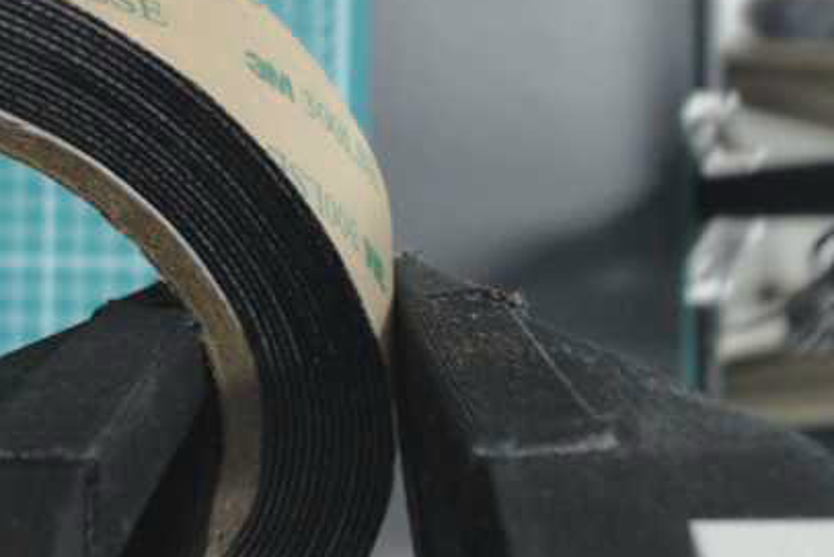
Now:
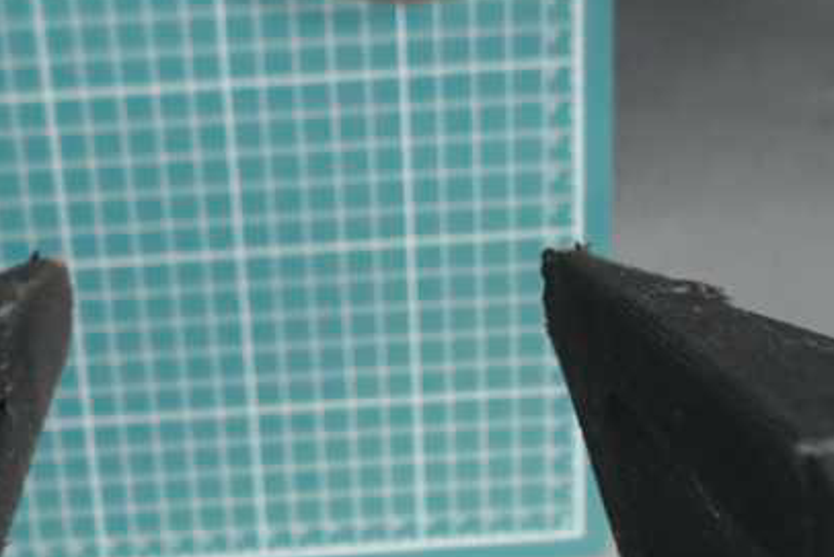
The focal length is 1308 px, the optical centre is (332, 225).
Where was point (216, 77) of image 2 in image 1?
hidden
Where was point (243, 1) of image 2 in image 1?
hidden
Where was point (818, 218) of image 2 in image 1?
hidden
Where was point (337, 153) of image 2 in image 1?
hidden
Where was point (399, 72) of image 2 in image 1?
hidden
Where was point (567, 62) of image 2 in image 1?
hidden
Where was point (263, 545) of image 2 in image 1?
out of view
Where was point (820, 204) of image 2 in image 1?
hidden
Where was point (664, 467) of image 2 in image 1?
on the gripper
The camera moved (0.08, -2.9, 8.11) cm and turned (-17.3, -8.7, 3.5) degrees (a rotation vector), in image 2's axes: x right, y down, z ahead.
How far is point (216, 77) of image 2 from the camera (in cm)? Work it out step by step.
Same point in image 1: hidden, so can't triangulate
Depth ≈ 36.5 cm
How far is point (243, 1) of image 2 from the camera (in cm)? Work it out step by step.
Same point in image 1: hidden, so can't triangulate
Depth ≈ 35.9 cm
